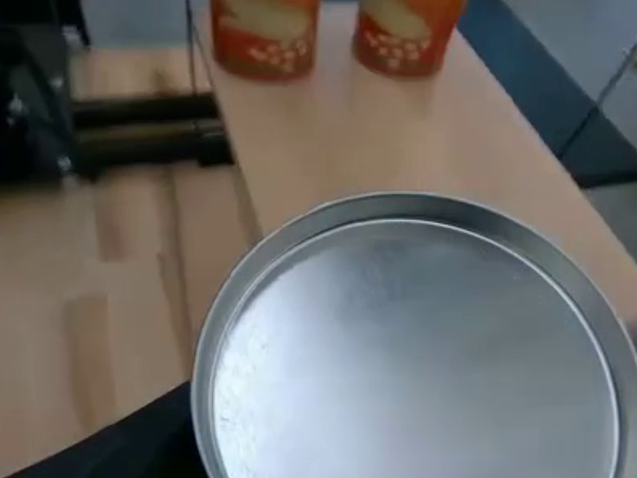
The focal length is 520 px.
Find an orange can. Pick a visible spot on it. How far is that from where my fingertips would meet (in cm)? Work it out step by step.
Where the fingertips would meet: at (408, 378), depth ≈ 10.9 cm
Orange can: at (265, 26), depth ≈ 29.0 cm
Forward = object depth − fingertip depth = 29.0 − 10.9 = 18.1 cm
Right of the fingertips ≈ -6.2 cm
Down from the fingertips ≈ -16.5 cm
Straight-line distance = √(forward² + right² + down²) = √(18.1² + (-6.2)² + (-16.5)²) = 25.3 cm
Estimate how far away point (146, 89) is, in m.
0.513
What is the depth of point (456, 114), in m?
0.334
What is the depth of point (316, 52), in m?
0.331
